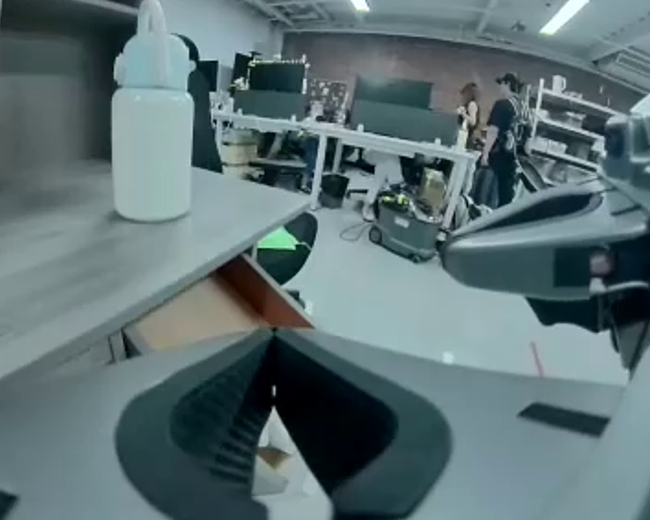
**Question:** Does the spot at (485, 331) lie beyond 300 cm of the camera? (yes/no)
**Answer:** No.

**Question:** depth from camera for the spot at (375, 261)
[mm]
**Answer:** 2012 mm.

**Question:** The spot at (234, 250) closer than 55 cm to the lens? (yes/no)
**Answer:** Yes.

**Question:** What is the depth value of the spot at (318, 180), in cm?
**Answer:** 249.9 cm.

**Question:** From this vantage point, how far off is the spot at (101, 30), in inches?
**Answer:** 11.3 in.

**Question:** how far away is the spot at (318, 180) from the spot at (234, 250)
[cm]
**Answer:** 237.2 cm.

